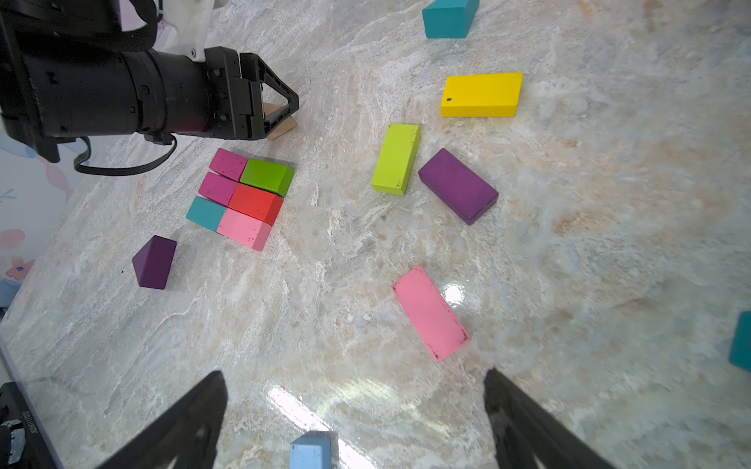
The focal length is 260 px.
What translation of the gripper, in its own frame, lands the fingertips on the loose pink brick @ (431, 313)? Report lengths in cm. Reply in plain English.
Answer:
It's 5.1cm to the right, 4.6cm down and 8.6cm forward.
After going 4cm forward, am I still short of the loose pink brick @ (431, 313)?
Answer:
Yes
